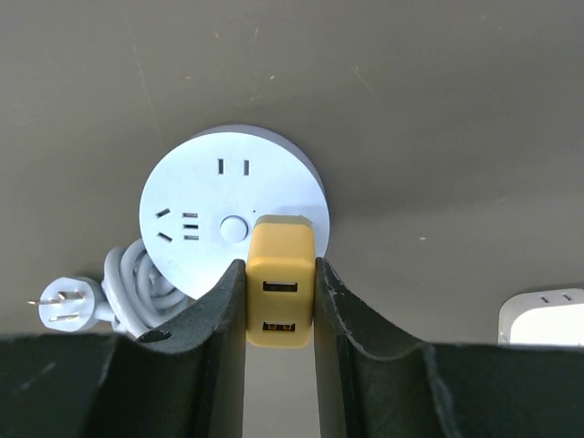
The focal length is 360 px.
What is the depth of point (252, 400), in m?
0.27
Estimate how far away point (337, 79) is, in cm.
18.6
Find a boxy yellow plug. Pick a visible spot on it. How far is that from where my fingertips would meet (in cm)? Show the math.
Where the fingertips would meet: pixel (283, 270), depth ≈ 14.9 cm
Boxy yellow plug: pixel (280, 268), depth ≈ 12.8 cm
Ahead = object depth - fingertip depth = 12.8 - 14.9 = -2.1 cm
Right of the fingertips ≈ 0.0 cm
Down from the fingertips ≈ -0.4 cm
Straight-line distance = √(ahead² + right² + down²) = √((-2.1)² + 0.0² + (-0.4)²) = 2.1 cm
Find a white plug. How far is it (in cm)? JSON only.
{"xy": [71, 305], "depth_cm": 22.7}
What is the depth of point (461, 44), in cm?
17.5
